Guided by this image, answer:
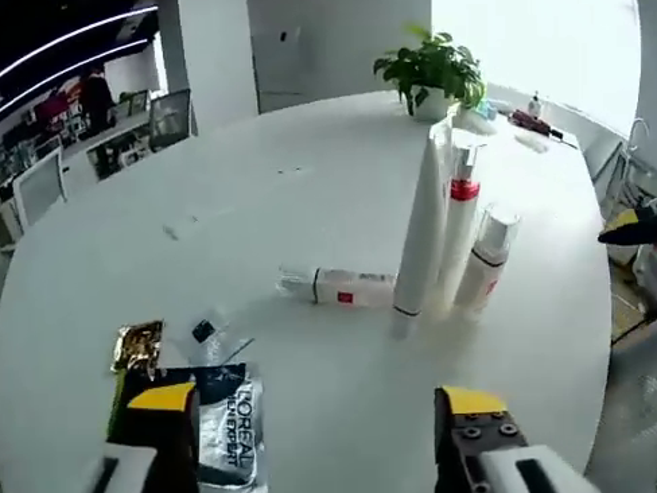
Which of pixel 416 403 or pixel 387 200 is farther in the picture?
pixel 387 200

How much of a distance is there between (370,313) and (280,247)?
0.486ft

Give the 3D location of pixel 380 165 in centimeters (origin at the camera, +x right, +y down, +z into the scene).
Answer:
(10.5, -16.5, 55.2)

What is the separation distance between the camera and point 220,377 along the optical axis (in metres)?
0.21

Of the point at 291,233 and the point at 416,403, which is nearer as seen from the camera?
the point at 416,403

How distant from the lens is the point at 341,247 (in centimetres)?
35.1

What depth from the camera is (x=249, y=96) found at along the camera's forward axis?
267.8 cm

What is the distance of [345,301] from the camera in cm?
27.3

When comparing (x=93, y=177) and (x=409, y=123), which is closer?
(x=409, y=123)

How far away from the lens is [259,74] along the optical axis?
9.975ft

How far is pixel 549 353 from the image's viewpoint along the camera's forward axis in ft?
0.69

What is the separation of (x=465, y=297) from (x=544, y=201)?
40.4 cm

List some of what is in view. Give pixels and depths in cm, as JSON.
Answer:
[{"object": "white round table", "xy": [288, 236], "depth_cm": 37.4}, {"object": "flat dark-and-silver foil sachet", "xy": [220, 431], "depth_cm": 17.6}]

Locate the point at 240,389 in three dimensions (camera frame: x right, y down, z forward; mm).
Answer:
(-73, 119, 207)

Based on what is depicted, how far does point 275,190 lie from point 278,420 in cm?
37.8

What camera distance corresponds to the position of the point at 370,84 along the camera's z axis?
7.936 feet

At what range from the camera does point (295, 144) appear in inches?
26.54

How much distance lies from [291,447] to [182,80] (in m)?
2.96
